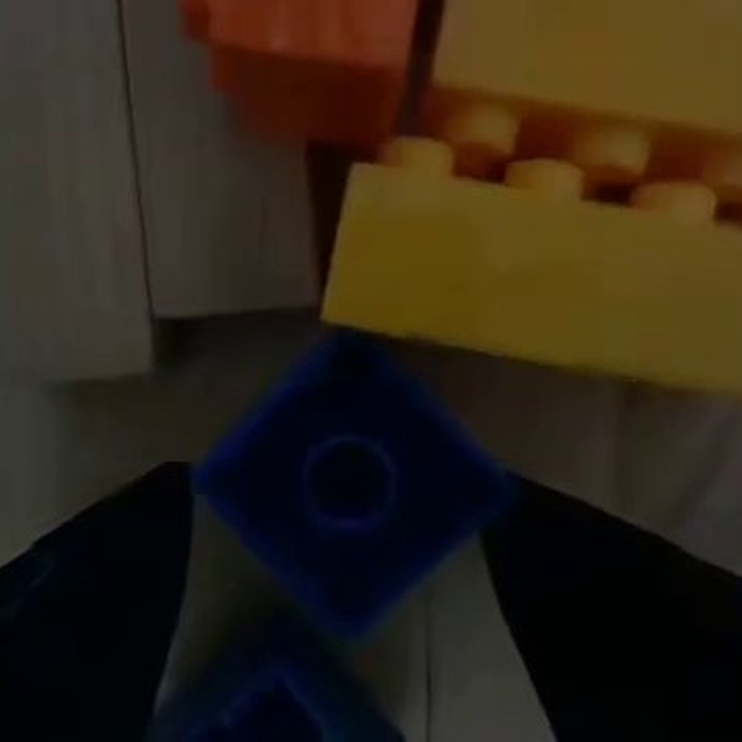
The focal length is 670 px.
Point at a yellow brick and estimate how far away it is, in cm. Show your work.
Pixel: (483, 266)
Endpoints: (604, 371), (632, 211)
Size in the image = sqrt((632 - 604)**2 + (371 - 211)**2) = 162 px
Physical size ~ 1.7 cm
Depth = focal length * physical size / size in the image = 670 * 1.7 / 162 = 7.0 cm
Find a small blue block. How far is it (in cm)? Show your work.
Pixel: (349, 483)
Endpoints: (266, 399), (432, 568)
Size in the image = sqrt((432 - 266)**2 + (568 - 399)**2) = 237 px
Physical size ~ 3.1 cm
Depth = focal length * physical size / size in the image = 670 * 3.1 / 237 = 8.8 cm
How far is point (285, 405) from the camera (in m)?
0.087
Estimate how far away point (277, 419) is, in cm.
8.7
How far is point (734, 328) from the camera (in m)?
0.070
